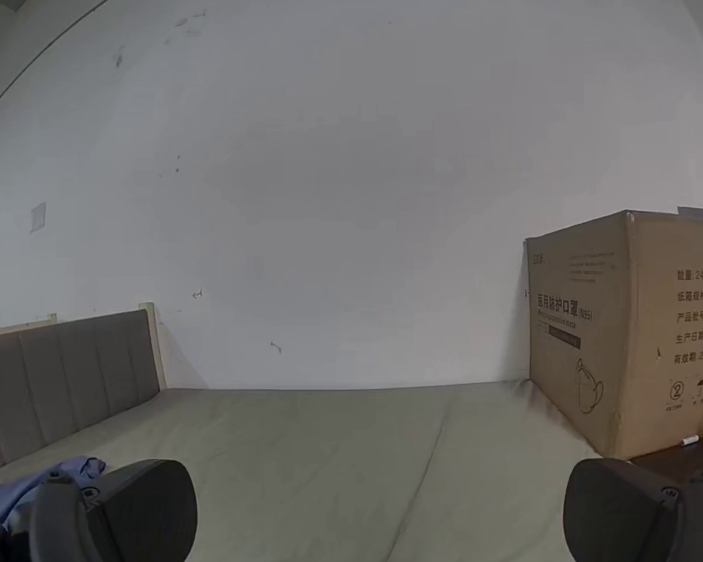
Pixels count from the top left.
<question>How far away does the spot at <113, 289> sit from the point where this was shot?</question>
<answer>Roughly 137.0 centimeters</answer>
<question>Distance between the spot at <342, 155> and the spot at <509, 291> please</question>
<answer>Roughly 76.8 centimeters</answer>
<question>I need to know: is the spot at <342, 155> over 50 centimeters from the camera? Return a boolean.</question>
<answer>True</answer>
